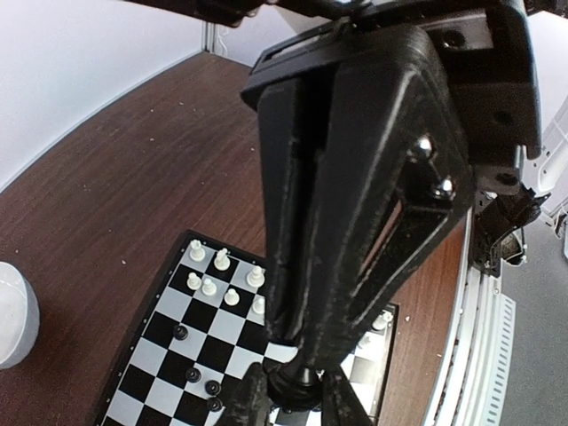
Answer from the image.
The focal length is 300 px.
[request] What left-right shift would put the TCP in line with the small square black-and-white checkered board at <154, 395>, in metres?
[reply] 0.137 meters left
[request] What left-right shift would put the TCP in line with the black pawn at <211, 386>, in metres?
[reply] 0.081 meters left
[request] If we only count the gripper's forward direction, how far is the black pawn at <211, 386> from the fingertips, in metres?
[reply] about 0.103 meters
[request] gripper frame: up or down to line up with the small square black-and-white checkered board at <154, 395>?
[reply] down
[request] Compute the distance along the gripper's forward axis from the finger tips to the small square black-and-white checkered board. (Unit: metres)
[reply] about 0.084 meters
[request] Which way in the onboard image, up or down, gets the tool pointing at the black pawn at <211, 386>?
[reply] down
